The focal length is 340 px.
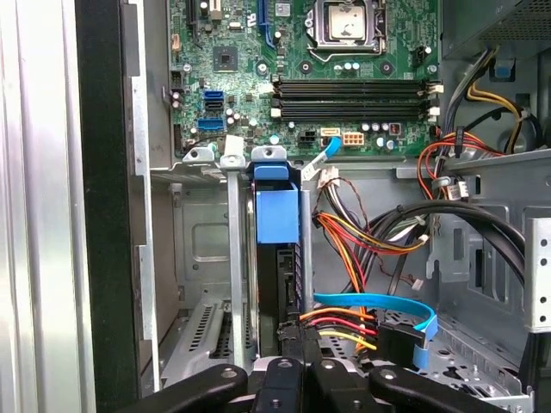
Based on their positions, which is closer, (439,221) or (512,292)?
(512,292)

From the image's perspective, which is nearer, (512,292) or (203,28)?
(512,292)

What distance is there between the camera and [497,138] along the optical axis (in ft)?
1.10

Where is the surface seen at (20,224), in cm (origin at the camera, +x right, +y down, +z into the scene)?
(-23.8, 1.3, 31.4)

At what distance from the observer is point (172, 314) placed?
0.28m

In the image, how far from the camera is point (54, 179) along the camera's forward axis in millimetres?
315

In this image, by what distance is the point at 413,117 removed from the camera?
0.31 m

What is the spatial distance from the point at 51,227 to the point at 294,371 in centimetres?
29.9

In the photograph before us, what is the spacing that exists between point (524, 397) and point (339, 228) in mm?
147

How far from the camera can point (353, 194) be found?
1.074ft

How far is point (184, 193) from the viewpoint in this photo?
0.32m

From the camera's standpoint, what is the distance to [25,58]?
1.015ft

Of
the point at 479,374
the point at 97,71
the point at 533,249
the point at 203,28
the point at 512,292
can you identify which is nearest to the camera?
the point at 97,71

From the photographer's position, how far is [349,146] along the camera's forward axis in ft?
1.03

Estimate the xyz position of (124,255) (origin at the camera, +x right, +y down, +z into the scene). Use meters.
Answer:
(-0.067, 0.020, 0.151)

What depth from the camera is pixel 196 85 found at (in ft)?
1.00

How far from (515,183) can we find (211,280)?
0.848 feet

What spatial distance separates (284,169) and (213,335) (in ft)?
0.46

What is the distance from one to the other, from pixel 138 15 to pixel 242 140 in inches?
4.70

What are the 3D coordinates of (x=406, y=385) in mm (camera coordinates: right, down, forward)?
(41, 54, 105)

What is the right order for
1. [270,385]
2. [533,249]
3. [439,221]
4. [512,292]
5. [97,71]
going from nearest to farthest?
[270,385] → [97,71] → [533,249] → [512,292] → [439,221]

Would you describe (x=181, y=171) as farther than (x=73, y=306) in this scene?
No

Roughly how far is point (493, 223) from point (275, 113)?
0.599 ft
